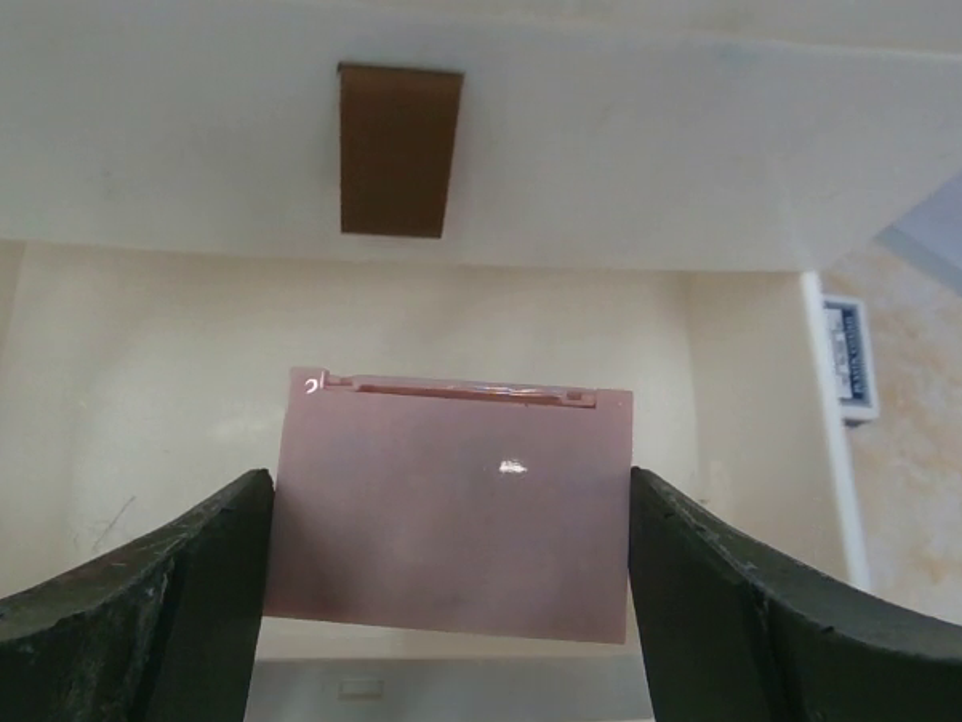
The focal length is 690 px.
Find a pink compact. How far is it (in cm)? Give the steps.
Pixel: (453, 481)
Endpoints: (444, 629), (462, 382)
Apparent size = √((462 - 444)² + (629 - 382)²) = 248 px
Physical size ≈ 5.4 cm
Distance = focal length × physical size / apparent size = 690 × 5.4 / 248 = 15.0 cm
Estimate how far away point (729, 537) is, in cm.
10.5
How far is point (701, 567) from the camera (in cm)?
10.0
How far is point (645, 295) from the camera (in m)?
0.25
